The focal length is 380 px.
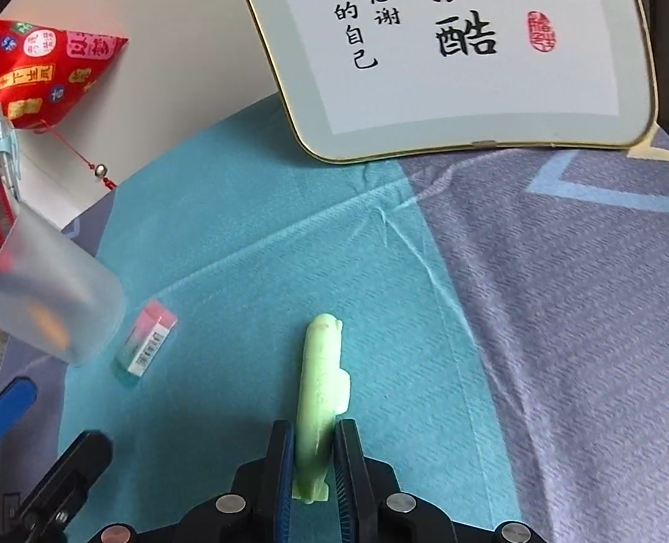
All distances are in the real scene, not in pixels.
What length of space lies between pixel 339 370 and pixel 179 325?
101 mm

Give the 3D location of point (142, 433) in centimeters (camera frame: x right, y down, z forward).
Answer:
(-9.6, 7.8, 15.8)

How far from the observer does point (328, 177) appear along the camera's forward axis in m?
0.204

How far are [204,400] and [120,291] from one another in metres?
0.118

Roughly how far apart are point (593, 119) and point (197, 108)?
20.11 inches

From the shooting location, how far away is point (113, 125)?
487mm

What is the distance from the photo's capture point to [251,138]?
27.0 centimetres

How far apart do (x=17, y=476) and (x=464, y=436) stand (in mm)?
313

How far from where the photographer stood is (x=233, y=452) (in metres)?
0.135

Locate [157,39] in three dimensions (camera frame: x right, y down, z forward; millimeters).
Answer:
(-226, -326, 400)

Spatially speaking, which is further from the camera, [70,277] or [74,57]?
[74,57]

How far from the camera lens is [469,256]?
5.68 inches

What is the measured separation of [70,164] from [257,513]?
676 millimetres

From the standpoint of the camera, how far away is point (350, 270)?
0.534 ft

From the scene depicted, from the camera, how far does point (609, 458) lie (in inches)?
3.30

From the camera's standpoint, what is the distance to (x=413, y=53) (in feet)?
0.514

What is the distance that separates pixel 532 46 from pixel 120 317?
0.275 metres

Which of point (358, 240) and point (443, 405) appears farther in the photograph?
point (358, 240)

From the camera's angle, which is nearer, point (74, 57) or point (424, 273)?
point (424, 273)

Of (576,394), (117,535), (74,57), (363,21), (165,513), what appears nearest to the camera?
(117,535)

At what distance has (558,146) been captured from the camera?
15.6cm

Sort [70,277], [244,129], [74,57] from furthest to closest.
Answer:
[74,57]
[244,129]
[70,277]

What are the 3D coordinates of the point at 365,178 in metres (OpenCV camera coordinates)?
(0.016, -0.048, 0.191)
